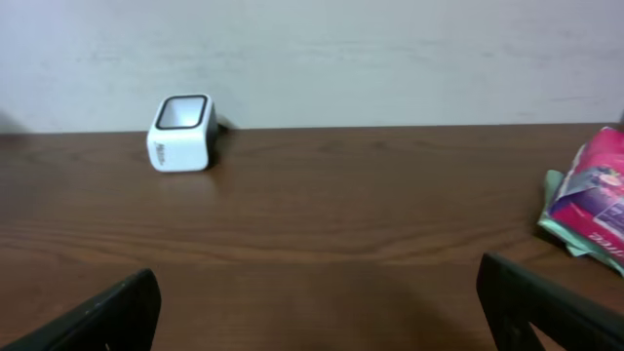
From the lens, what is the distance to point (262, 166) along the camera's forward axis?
0.494 meters

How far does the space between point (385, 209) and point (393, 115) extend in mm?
251

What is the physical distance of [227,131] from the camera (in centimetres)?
60.6

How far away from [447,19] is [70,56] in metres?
0.634

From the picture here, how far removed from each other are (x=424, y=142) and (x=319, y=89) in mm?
205

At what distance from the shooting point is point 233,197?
0.424m

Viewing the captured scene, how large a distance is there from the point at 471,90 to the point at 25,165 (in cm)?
77.2

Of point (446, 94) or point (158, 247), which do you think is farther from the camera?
point (446, 94)

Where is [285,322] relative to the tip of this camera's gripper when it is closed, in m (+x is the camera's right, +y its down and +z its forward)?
(-0.020, 0.090, 0.171)

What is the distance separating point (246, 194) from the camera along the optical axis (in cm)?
43.0

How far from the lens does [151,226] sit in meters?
0.378

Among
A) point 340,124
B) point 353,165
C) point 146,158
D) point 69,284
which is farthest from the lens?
point 340,124

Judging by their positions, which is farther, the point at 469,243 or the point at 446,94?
the point at 446,94

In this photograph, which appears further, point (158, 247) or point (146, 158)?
point (146, 158)

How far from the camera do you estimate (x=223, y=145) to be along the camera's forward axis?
22.05 inches

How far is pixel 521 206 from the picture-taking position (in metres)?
0.387

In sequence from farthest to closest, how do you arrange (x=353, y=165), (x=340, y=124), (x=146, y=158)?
(x=340, y=124), (x=146, y=158), (x=353, y=165)

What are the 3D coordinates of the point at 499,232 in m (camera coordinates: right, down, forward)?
(0.212, 0.065, 0.349)

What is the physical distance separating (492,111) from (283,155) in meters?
0.393

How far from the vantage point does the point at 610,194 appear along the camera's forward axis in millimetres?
266

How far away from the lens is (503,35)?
1.670 feet

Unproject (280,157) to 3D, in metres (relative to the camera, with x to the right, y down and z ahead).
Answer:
(-0.047, -0.027, 0.514)

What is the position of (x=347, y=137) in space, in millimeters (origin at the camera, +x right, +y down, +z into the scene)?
(69, -65, 568)

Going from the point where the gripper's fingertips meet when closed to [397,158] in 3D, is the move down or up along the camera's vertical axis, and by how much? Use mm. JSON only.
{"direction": "up", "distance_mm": 60}

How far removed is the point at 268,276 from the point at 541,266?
26.7 centimetres

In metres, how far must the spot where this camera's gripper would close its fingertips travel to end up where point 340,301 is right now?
0.204

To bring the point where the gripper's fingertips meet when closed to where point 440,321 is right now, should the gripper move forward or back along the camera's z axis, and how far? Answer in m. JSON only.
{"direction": "forward", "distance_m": 0.166}
